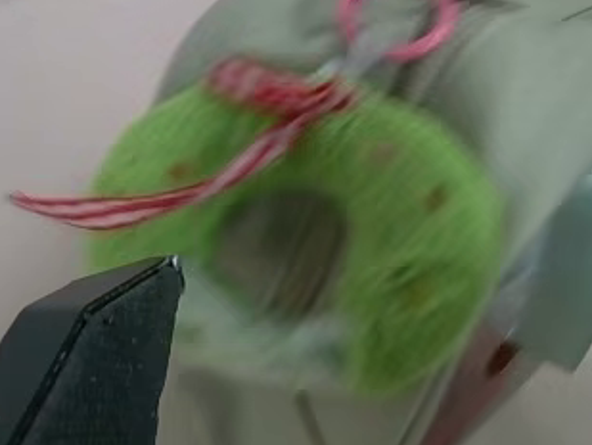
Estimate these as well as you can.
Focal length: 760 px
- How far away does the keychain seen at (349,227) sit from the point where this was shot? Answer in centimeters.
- The camera is 14.8 centimeters from the keychain seen at (349,227).
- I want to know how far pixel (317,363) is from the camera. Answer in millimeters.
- Around 153 millimeters.
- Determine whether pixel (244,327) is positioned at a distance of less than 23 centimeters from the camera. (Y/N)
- Y
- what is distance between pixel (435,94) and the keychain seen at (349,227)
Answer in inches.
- About 1.5 inches, straight-line.
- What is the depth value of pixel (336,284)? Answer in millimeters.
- The depth is 153 millimeters.
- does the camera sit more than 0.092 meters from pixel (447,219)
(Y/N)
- Y
